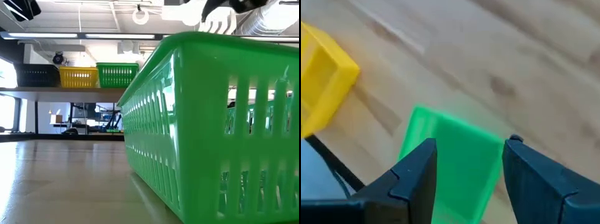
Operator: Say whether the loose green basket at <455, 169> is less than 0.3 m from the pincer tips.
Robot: yes
